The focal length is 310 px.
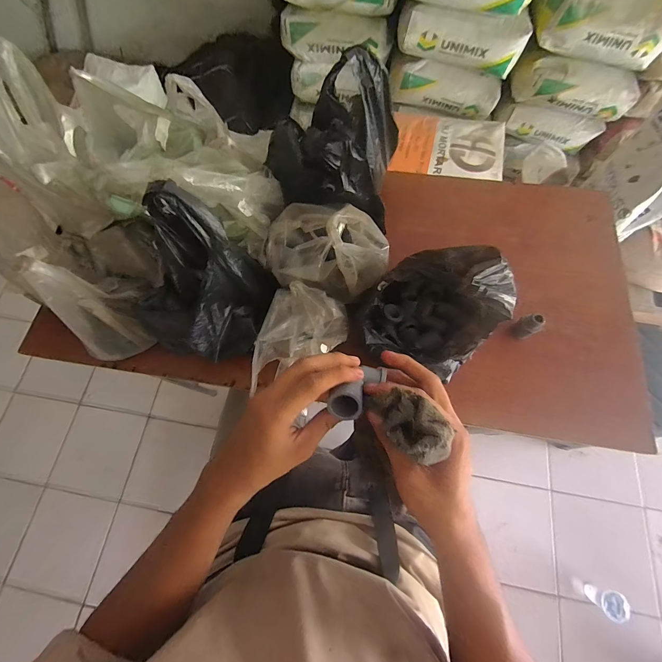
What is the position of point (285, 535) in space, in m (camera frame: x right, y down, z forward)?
(-0.058, 0.259, 0.392)

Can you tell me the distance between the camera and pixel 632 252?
1.04 meters

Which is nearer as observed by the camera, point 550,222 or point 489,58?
point 550,222

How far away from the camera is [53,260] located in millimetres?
470

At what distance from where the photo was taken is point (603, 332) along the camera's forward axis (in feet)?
1.62

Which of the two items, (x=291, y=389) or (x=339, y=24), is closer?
(x=291, y=389)

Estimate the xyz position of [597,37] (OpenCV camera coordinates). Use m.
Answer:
(0.699, -0.771, 0.805)

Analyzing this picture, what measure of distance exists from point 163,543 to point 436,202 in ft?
2.19

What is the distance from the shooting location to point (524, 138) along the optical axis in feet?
3.61

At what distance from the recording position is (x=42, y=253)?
0.45 meters

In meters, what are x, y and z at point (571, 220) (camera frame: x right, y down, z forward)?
(0.450, -0.207, 0.576)

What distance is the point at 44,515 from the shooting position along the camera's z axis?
43.66 inches

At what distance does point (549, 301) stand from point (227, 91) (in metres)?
1.36

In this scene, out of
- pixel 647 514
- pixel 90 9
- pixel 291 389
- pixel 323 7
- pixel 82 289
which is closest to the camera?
pixel 291 389

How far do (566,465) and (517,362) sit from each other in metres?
0.84

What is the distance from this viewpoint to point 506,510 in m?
1.08

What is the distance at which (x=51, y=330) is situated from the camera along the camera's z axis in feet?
1.73

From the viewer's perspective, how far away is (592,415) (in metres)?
0.46

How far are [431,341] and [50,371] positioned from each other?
62.37 inches

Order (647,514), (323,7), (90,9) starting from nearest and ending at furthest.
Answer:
(323,7) < (647,514) < (90,9)

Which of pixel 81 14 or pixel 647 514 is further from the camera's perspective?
pixel 81 14

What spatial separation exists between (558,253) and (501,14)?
73.8cm

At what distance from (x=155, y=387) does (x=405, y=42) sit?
144.8 centimetres
